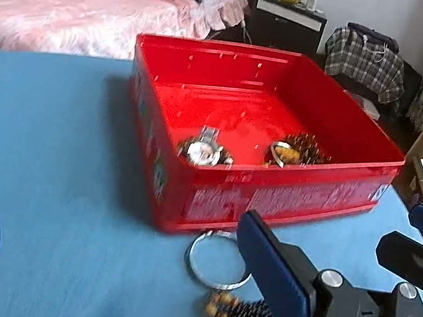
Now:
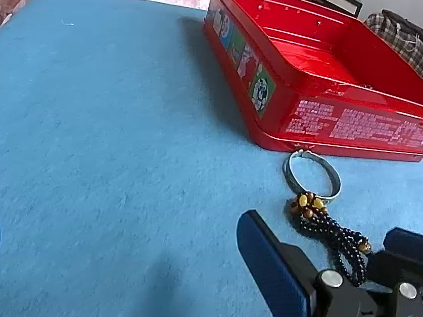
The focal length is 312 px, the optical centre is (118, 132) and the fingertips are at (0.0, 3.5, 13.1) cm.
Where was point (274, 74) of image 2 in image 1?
[167, 166]
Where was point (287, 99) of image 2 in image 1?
[183, 190]
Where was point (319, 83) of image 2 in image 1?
[215, 173]
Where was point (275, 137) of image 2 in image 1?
[177, 223]
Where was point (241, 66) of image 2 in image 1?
[148, 143]
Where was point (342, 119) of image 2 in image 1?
[256, 199]
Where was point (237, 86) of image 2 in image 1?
[145, 163]
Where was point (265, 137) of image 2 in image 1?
[166, 222]
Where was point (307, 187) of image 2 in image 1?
[210, 277]
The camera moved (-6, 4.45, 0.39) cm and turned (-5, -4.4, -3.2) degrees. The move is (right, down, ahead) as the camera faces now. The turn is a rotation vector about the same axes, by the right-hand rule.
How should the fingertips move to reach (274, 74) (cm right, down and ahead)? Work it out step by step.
Same point in image 1: (167, 166)
Lens distortion: too large to triangulate
Estimated depth ≈ 18.9 cm
Right of the camera ≈ 10.5 cm
Down from the camera ≈ -3.9 cm
From the fingertips = (right, down, depth) - fingertips = (10.5, -3.9, 18.9) - (0.0, 3.5, 13.1) = (10.5, -7.4, 5.8) cm
Between the fingers? no
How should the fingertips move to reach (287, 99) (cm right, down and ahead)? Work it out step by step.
Same point in image 1: (183, 190)
Lens distortion: too large to triangulate
Estimated depth ≈ 18.3 cm
Right of the camera ≈ 11.2 cm
Down from the camera ≈ -2.2 cm
From the fingertips = (right, down, depth) - fingertips = (11.2, -2.2, 18.3) - (0.0, 3.5, 13.1) = (11.2, -5.7, 5.2) cm
Between the fingers? no
